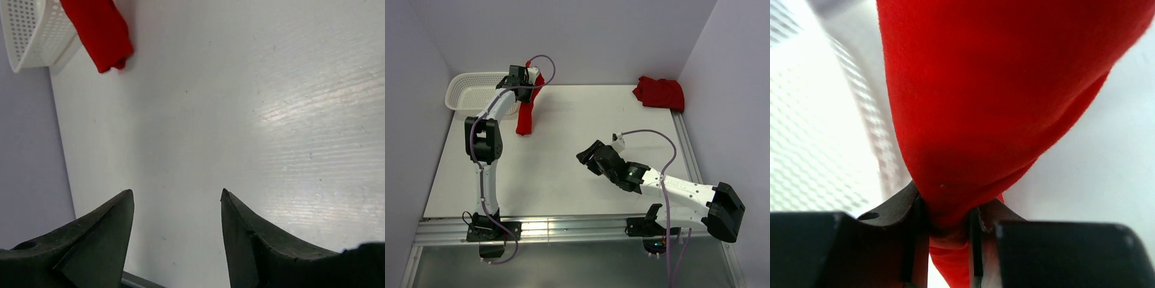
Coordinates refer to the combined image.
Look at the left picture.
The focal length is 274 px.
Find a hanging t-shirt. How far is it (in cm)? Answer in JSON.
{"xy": [101, 31], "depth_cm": 38.6}
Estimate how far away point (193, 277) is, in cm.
38.4
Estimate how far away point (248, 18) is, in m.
0.264
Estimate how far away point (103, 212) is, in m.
0.109
